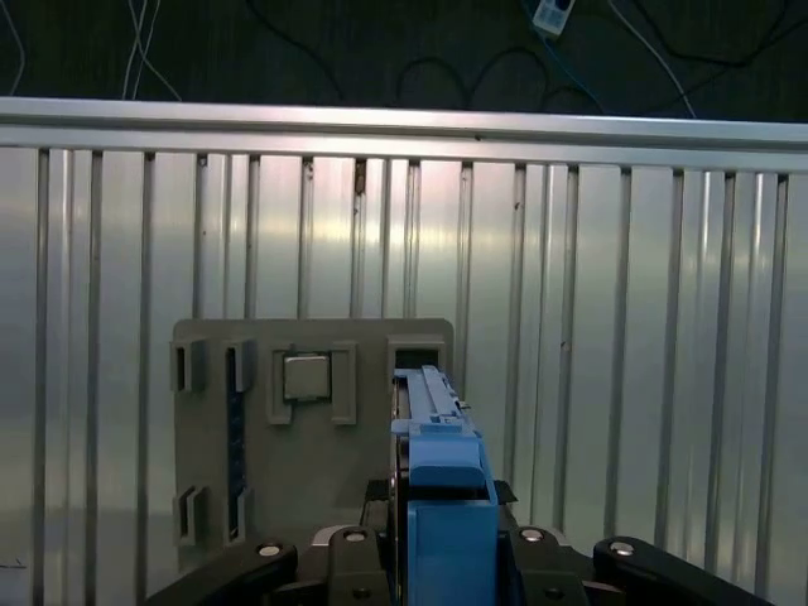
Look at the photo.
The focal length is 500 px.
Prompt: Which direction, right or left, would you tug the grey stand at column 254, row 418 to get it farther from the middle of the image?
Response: Left

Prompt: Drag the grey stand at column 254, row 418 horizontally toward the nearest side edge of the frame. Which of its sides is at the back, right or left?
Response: Right

